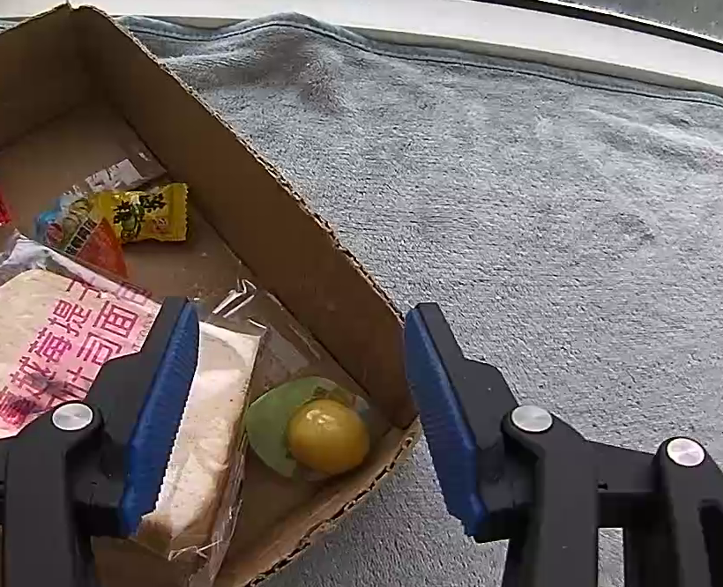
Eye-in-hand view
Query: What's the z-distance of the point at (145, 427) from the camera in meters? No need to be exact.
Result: 0.08 m.
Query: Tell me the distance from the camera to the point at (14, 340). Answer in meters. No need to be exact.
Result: 0.15 m.
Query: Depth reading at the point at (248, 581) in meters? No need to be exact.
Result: 0.13 m.
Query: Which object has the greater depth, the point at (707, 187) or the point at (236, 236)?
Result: The point at (707, 187).
